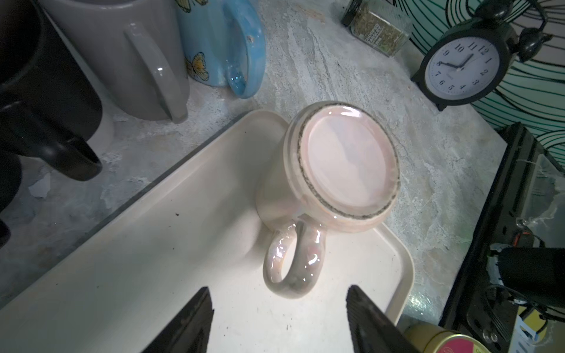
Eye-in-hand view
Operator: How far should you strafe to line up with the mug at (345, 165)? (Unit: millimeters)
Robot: About 42 mm right.
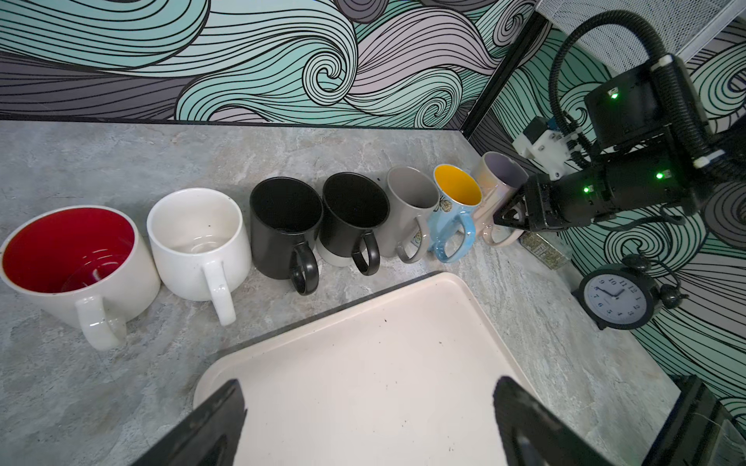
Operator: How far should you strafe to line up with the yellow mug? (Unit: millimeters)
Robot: About 157 mm right.
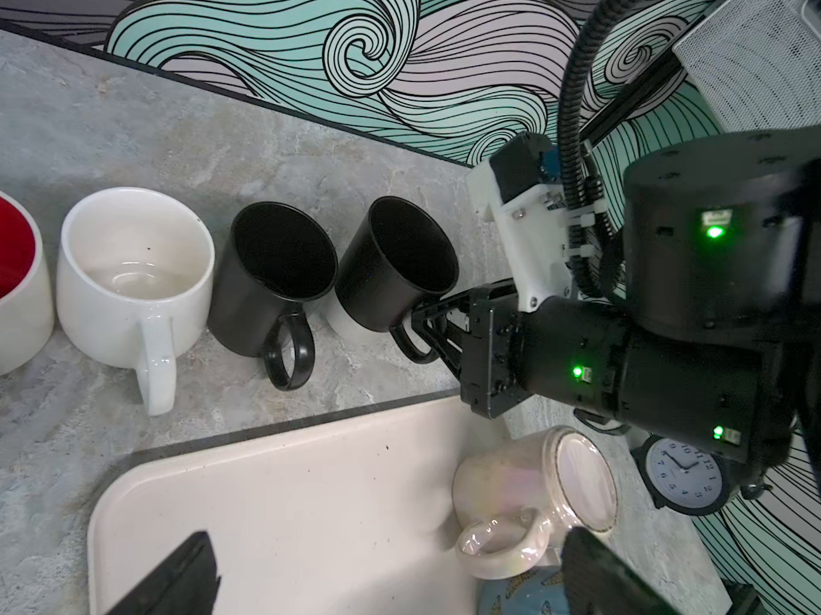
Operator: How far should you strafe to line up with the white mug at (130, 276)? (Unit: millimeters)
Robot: About 200 mm left.
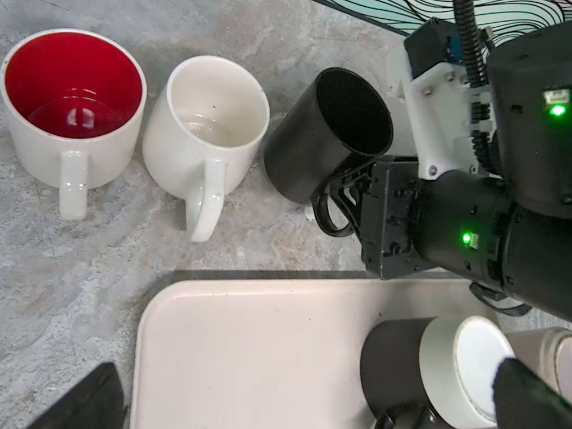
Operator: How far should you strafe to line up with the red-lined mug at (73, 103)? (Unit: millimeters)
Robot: About 182 mm left.
